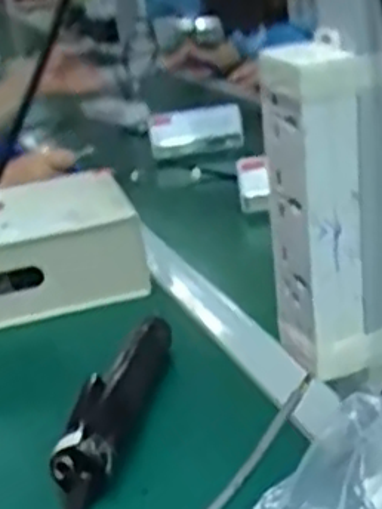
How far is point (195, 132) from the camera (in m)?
1.338
